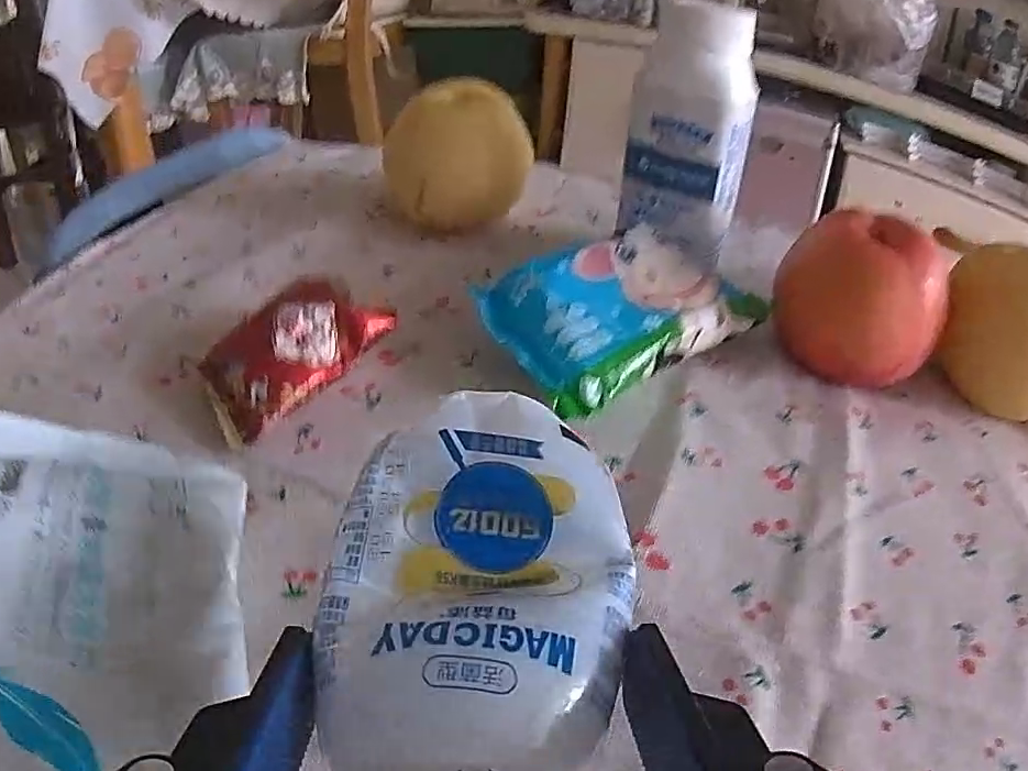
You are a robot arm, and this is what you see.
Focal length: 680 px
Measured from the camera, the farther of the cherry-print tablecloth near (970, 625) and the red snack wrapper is the red snack wrapper.
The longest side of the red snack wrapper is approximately 6.0 centimetres.
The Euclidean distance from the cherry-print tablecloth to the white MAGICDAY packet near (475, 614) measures 17.0 centimetres.
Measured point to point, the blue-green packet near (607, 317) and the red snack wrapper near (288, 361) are 11.4 centimetres apart.
